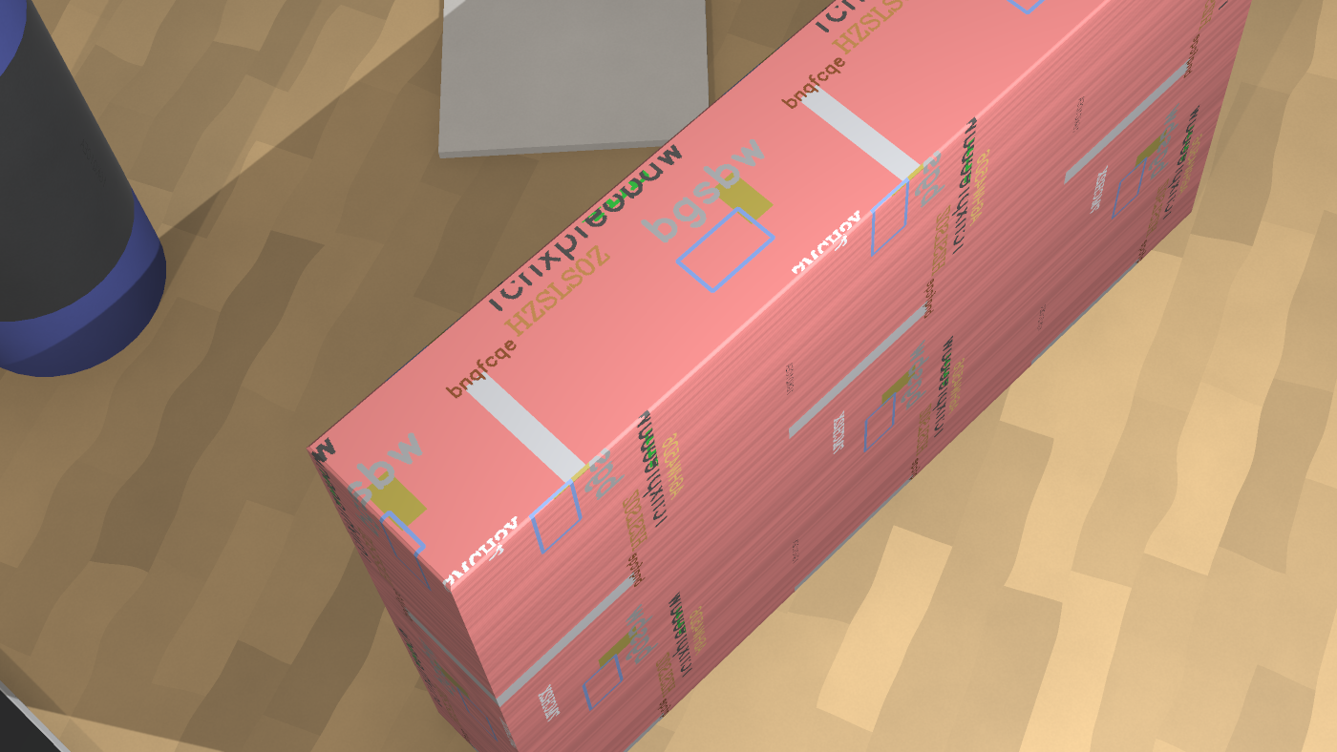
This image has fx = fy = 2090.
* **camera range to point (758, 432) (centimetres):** 56.1
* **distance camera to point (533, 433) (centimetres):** 49.7
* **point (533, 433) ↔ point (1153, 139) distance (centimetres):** 25.5
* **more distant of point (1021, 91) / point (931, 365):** point (931, 365)
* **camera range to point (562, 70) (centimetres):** 78.2
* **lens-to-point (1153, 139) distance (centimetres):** 65.1
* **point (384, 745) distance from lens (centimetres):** 66.7
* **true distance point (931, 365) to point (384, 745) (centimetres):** 21.2
